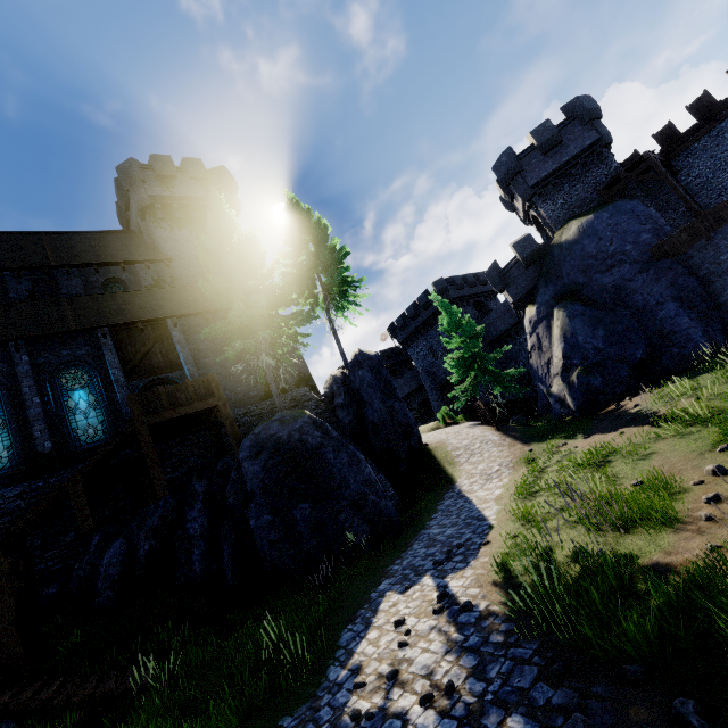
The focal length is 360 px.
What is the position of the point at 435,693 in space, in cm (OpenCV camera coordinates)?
(94, 437, 483)

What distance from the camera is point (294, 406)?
19.7 meters

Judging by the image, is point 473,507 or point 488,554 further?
point 473,507

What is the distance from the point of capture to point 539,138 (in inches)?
961

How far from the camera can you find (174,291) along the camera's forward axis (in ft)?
69.5

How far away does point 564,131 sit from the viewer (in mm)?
24266

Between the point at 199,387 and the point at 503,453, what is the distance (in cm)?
1383

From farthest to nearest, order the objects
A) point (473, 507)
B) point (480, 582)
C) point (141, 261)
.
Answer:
point (141, 261) > point (473, 507) > point (480, 582)

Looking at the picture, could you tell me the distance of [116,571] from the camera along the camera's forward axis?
39.8 feet

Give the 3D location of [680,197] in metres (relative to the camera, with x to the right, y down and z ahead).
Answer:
(17.28, -9.09, 19.86)

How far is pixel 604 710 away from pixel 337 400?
16.3 metres

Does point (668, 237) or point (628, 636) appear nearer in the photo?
point (628, 636)

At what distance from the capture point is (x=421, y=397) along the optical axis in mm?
54469

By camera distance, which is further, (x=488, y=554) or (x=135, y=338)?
(x=135, y=338)

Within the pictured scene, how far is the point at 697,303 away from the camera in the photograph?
1738cm

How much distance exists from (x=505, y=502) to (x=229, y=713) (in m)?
8.63

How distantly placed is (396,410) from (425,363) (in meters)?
27.8

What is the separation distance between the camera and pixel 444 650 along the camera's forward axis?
5.64 m

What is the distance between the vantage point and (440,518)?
528 inches

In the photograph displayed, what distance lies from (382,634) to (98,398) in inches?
610

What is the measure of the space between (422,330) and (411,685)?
1695 inches

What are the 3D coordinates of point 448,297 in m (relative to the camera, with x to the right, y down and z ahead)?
(9.81, -7.70, 42.12)

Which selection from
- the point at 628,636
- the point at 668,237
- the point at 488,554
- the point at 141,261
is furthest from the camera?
the point at 141,261
